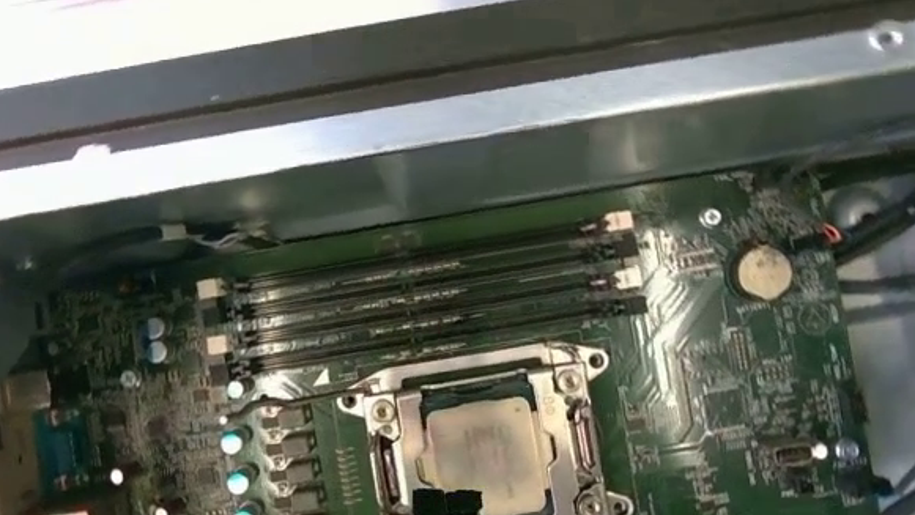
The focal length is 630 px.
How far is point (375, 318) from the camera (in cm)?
23.6
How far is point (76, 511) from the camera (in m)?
0.209
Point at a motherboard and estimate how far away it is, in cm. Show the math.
Pixel: (621, 361)
Opposite edges: (36, 449), (862, 406)
Size in pixels = √((862 − 36)² + (449 − 406)²) = 827 px
Actual size ≈ 30.3 cm
Depth = focal length × actual size / size in pixels = 630 × 30.3 / 827 = 23.1 cm
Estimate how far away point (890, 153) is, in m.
0.247
